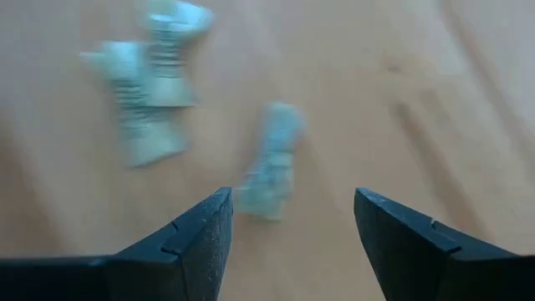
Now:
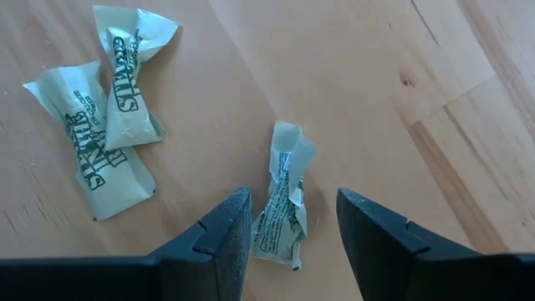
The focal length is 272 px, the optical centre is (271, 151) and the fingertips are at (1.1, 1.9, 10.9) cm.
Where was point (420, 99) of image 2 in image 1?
[404, 83]
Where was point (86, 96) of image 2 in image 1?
[134, 66]
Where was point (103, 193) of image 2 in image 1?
[141, 143]
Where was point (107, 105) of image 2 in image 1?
[150, 74]
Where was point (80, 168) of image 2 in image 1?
[124, 121]
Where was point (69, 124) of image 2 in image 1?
[118, 87]
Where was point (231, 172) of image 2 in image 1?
[247, 137]
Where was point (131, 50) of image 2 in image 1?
[171, 31]
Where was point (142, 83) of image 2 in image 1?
[181, 57]
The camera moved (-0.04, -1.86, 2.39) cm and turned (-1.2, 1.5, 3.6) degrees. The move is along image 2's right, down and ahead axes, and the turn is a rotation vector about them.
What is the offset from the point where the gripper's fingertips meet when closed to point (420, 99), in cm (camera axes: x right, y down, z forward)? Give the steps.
In image 1: (404, 83)
Lens distortion: small
Without the rotation = (404, 83) rotated by (1.2, -1.5, -3.6) degrees = (391, 70)
Shift in x = 391 − 420 = -29 px
Pixels from centre = 391 − 271 = 120 px
Depth = (focal length × move right − pixels from centre × move ahead) ÷ shift = (272 × (-0.04) − 120 × 2.39) ÷ (-29) = (-10.88 − 286.8) ÷ (-29) = -297.68 ÷ (-29) = 10.3 cm
Right of the camera = (x − centre x) × depth ÷ focal length = (420 − 271) × 10.3 ÷ 272 = 5.6 cm
Down from the camera = (y − centre y) × depth ÷ focal length = (99 − 151) × 10.3 ÷ 272 = -2.0 cm
Offset = (right, down, depth) − fingertips = (5.6, -2.0, 10.3) − (1.1, 1.9, 10.9) = (4.5, -3.9, -0.6) cm
Between the fingers? no
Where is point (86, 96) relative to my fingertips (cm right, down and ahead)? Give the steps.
In image 1: (134, 66)
Lens distortion: small
Without the rotation = (134, 66) rotated by (1.2, -1.5, -3.6) degrees = (119, 68)
Shift in x = 119 − 86 = 33 px
Pixels from centre = 119 − 271 = -152 px
Depth = (focal length × move right − pixels from centre × move ahead) ÷ shift = (272 × (-0.04) − (-152) × 2.39) ÷ 33 = (-10.88 − (-363.28)) ÷ 33 = 352.4 ÷ 33 = 10.7 cm
Right of the camera = (x − centre x) × depth ÷ focal length = (86 − 271) × 10.7 ÷ 272 = -7.3 cm
Down from the camera = (y − centre y) × depth ÷ focal length = (96 − 151) × 10.7 ÷ 272 = -2.2 cm
Offset = (right, down, depth) − fingertips = (-7.3, -2.2, 10.7) − (1.1, 1.9, 10.9) = (-8.4, -4.1, -0.2) cm
Between the fingers? no
